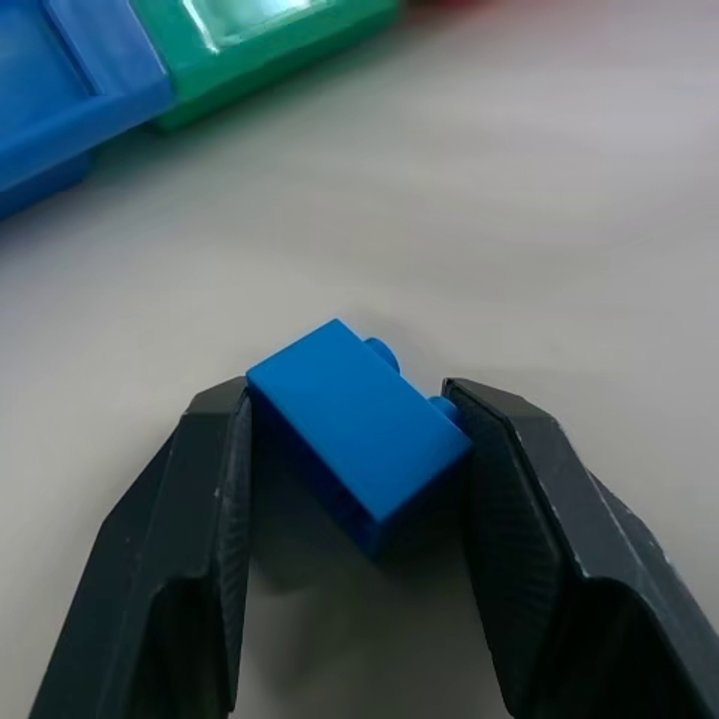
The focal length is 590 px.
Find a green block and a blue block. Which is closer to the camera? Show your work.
Green block: at (223, 48), depth ≈ 13.6 cm
Blue block: at (369, 442), depth ≈ 8.7 cm
Comparison: 8.7 < 13.6
Closer: blue block
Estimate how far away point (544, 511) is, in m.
0.07
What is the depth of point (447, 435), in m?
0.09
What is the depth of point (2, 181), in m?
0.12
